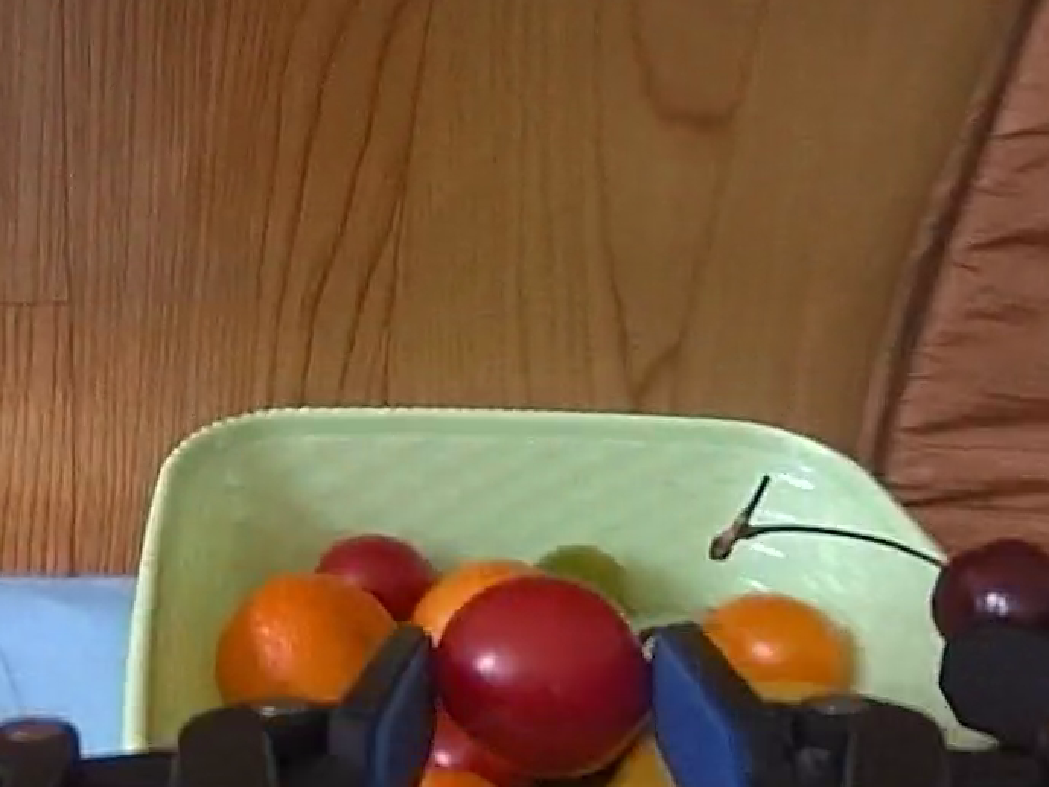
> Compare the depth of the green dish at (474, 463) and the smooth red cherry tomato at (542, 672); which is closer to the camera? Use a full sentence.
Of the green dish at (474, 463) and the smooth red cherry tomato at (542, 672), the one in front from the camera's view is the smooth red cherry tomato.
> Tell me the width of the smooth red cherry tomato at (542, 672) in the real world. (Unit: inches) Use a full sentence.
The true width of the smooth red cherry tomato at (542, 672) is 1.1 inches.
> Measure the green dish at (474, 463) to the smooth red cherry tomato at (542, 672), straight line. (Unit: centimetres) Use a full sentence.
The distance from the green dish at (474, 463) to the smooth red cherry tomato at (542, 672) is 12.7 centimetres.
